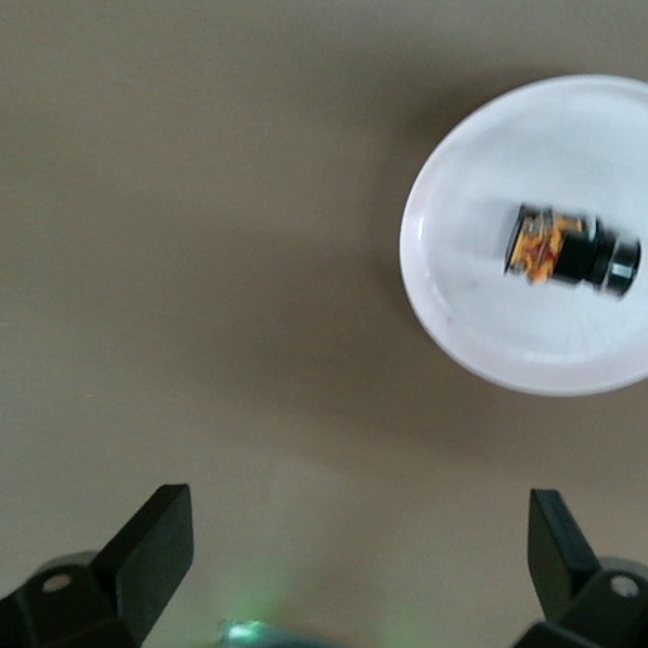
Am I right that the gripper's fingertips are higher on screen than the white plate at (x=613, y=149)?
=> No.
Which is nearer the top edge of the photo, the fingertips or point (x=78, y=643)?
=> The fingertips are closer to the top edge than point (x=78, y=643).
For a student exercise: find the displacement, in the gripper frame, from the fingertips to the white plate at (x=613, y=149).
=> 0.121 m to the right, 0.118 m up and 0.148 m forward, relative to the hand.
